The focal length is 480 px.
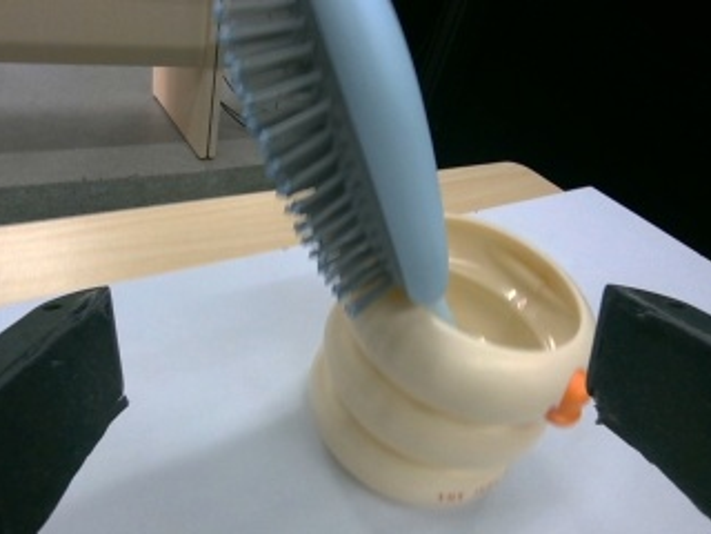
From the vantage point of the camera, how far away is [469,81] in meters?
1.338

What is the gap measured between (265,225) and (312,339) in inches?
5.39

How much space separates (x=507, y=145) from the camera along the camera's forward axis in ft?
4.261

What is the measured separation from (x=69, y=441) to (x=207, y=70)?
1.646 metres

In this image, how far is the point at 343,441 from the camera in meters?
0.212

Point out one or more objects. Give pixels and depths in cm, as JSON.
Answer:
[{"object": "brush", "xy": [367, 156], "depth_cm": 11.7}, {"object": "cup", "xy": [449, 386], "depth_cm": 16.4}]

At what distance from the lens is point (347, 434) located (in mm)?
209

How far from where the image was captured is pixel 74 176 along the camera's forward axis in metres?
1.427

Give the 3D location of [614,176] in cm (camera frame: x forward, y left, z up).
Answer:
(112.4, -57.6, 20.1)

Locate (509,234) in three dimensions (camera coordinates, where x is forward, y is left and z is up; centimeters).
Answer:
(22.5, -6.9, 1.5)

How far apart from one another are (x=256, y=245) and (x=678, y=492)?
0.297 m

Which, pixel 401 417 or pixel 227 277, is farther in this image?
pixel 227 277

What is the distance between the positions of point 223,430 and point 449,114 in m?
1.317

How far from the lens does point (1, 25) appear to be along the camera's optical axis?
3.692 ft

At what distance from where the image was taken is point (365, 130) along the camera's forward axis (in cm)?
11.4

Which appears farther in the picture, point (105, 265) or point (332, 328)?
point (105, 265)

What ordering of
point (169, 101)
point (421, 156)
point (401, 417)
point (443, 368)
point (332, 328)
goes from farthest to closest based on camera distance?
point (169, 101) → point (332, 328) → point (401, 417) → point (443, 368) → point (421, 156)

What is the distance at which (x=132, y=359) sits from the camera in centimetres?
23.6
